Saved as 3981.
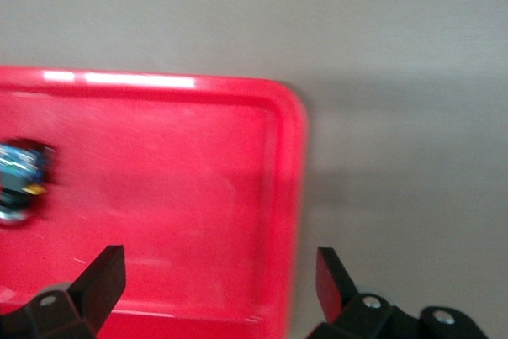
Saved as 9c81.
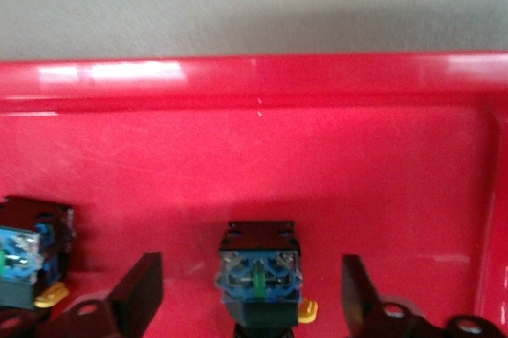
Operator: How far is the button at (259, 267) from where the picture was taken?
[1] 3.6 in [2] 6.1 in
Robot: 2
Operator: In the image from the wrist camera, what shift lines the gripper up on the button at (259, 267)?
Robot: right: 0.1 in, up: 0.4 in
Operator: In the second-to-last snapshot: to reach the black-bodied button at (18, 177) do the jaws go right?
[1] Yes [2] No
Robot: 2
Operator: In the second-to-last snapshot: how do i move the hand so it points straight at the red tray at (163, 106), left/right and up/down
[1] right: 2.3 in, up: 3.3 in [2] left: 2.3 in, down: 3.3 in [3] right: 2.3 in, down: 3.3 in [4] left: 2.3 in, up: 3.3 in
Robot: 4
